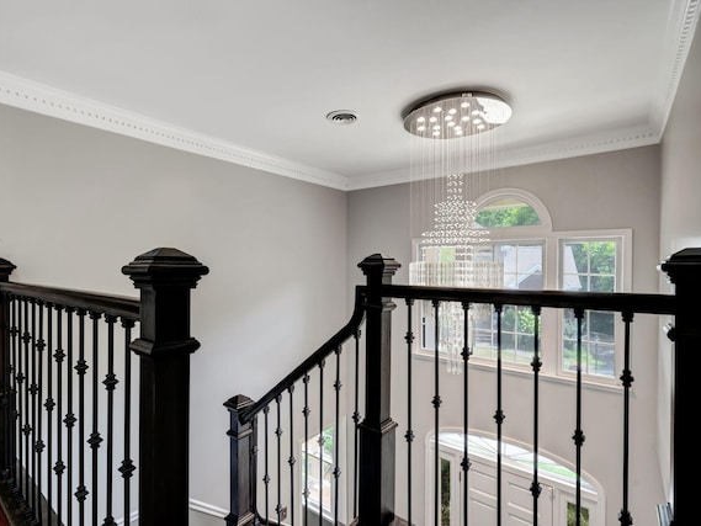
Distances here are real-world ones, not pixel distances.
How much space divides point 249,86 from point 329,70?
1.90 ft

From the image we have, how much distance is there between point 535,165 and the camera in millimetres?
3850

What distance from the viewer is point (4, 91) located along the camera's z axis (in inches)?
90.9

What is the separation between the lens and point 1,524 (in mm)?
1719

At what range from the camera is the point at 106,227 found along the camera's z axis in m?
2.82

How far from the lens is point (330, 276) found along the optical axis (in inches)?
200

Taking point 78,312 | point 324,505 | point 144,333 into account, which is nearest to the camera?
point 144,333

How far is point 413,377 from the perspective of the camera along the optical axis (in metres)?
4.75

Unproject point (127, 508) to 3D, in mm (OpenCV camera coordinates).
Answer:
(-652, 715, 1081)

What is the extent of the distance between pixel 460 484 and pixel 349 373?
6.14 feet

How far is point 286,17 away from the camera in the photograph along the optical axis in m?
1.81

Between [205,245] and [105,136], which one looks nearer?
[105,136]

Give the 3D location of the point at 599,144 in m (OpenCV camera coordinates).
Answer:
(2.25, -1.07, 3.47)

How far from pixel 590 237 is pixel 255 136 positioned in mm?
3253

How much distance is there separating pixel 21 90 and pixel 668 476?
4958 millimetres

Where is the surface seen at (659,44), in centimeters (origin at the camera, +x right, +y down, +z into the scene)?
(166, -117, 206)

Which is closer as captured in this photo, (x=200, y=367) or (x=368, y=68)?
(x=368, y=68)

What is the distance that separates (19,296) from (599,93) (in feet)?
12.1

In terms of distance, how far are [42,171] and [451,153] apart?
3.24 metres

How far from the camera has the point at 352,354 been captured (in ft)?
17.3

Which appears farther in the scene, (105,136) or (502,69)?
(105,136)

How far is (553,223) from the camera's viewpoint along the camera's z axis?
376 centimetres

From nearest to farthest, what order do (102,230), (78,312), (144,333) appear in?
(144,333), (78,312), (102,230)
